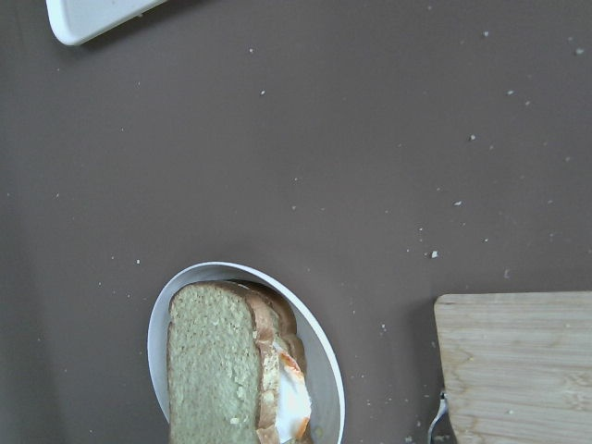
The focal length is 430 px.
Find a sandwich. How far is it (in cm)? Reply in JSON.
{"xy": [235, 351], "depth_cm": 31.6}
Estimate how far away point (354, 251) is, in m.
0.309
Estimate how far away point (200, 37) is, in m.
0.350
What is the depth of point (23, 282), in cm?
55.7
